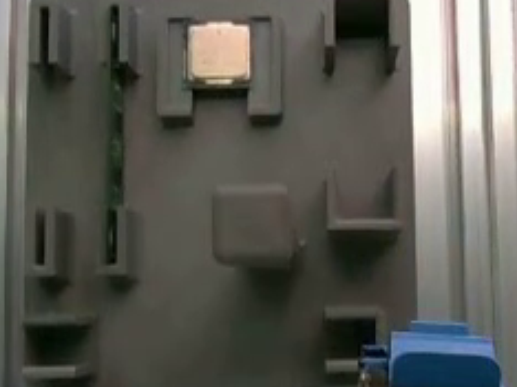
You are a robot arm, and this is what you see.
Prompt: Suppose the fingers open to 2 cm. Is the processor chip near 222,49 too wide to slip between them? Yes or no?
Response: Yes.

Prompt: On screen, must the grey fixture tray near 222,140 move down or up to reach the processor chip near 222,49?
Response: Up.

